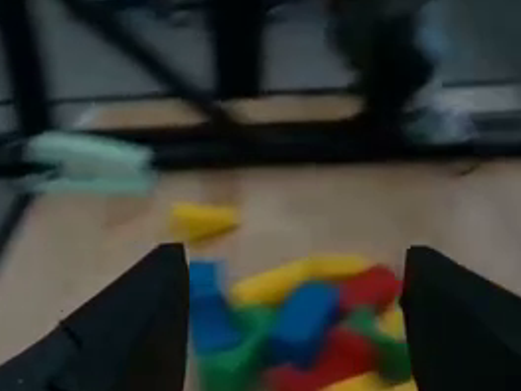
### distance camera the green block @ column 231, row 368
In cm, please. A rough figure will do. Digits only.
38

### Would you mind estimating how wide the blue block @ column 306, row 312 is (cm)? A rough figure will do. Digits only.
3

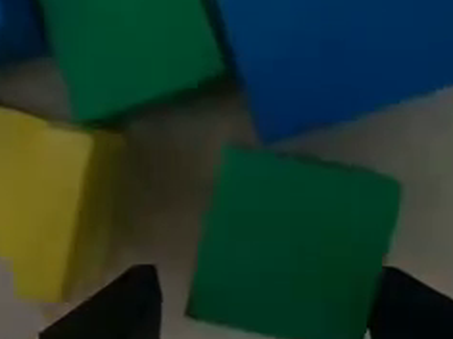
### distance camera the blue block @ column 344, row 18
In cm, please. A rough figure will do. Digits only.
9

